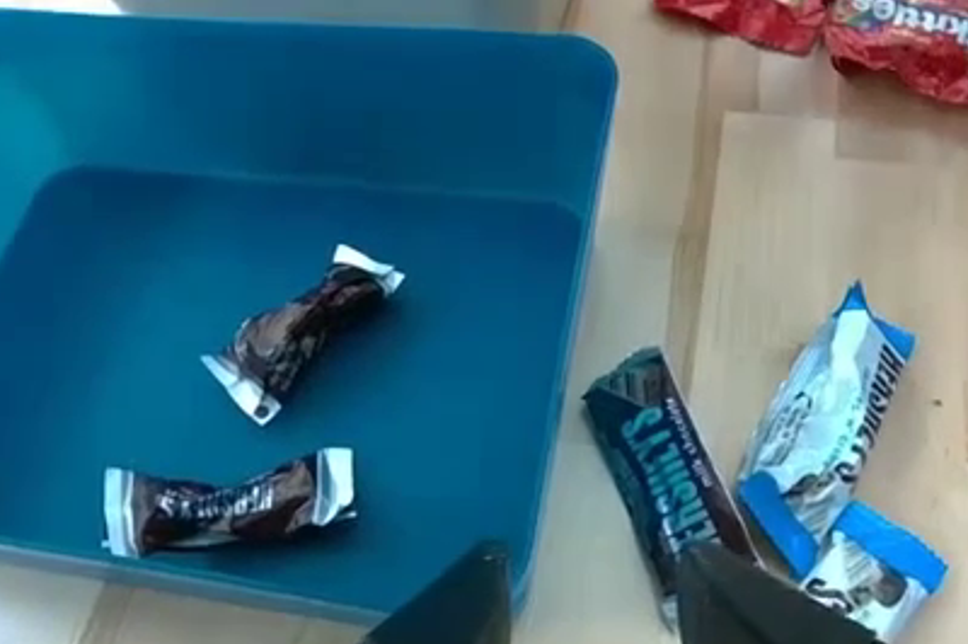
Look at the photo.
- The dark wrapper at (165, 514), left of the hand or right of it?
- I'm going with left.
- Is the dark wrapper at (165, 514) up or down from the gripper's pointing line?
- Move down.
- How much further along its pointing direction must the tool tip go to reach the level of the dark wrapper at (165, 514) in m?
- About 0.112 metres along the axis.
